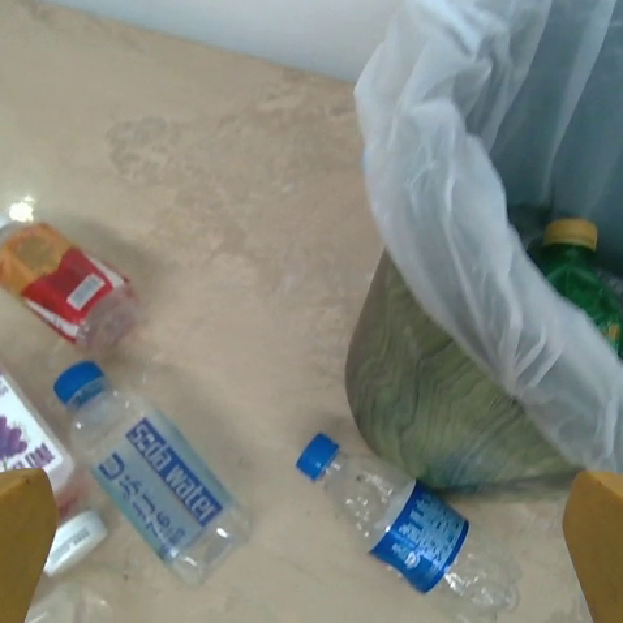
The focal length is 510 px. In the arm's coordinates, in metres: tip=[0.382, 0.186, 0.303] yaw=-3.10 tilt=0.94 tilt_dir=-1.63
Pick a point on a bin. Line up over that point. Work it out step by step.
Bin: pixel (438, 392)
Going straight down, the gripper lands at: (254, 548)
Error right in the image ≈ 0.074 m
Error up in the image ≈ 0.059 m
Image right, in the arm's axes = (cos(yaw), sin(yaw)) = (cos(-3.10), sin(-3.10)) = (-0.999, -0.042)
Image up, in the arm's axes = (-sin(yaw), cos(yaw)) = (0.042, -0.999)
Move = error right · image right + error up · image up = 0.074 · (-0.999, -0.042) + 0.059 · (0.042, -0.999) = (-0.071, -0.062) m
Target = tip + move = (0.382, 0.186) + (-0.071, -0.062) = (0.311, 0.124) m
Length of the move = √((-0.071)² + (-0.062)²) = 0.094 m
Lined up to begin with (within 0.02 m)? 0.094 ≥ 0.02, so no
